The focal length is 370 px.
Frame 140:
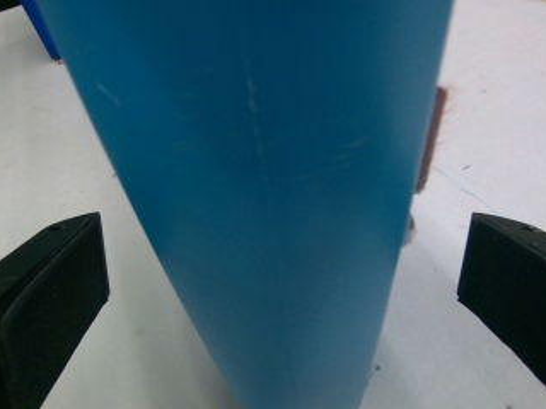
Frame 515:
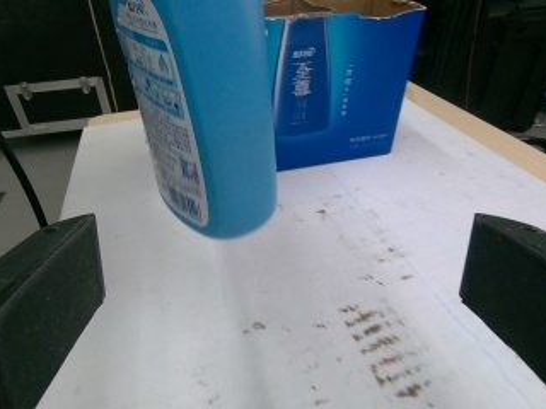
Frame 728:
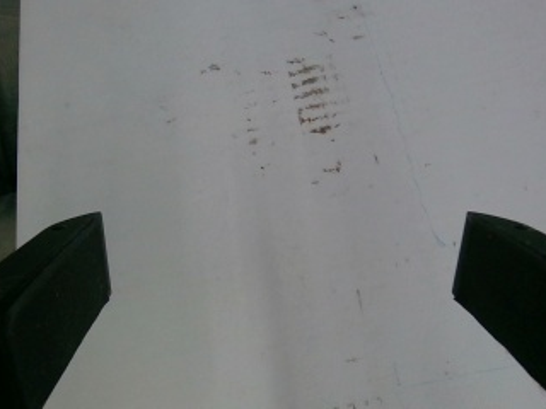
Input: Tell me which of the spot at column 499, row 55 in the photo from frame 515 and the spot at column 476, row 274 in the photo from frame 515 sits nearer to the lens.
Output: the spot at column 476, row 274 in the photo from frame 515
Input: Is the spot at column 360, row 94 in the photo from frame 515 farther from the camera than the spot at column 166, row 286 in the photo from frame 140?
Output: yes
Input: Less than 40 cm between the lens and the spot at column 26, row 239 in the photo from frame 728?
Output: yes
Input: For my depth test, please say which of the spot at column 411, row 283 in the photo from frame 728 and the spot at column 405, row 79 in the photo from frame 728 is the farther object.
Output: the spot at column 405, row 79 in the photo from frame 728
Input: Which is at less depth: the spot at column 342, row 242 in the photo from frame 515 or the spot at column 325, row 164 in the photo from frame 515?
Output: the spot at column 342, row 242 in the photo from frame 515
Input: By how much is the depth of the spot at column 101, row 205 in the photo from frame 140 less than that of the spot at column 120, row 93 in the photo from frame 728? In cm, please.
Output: 9.4 cm
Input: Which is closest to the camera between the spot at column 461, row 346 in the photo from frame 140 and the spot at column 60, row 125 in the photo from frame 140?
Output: the spot at column 461, row 346 in the photo from frame 140
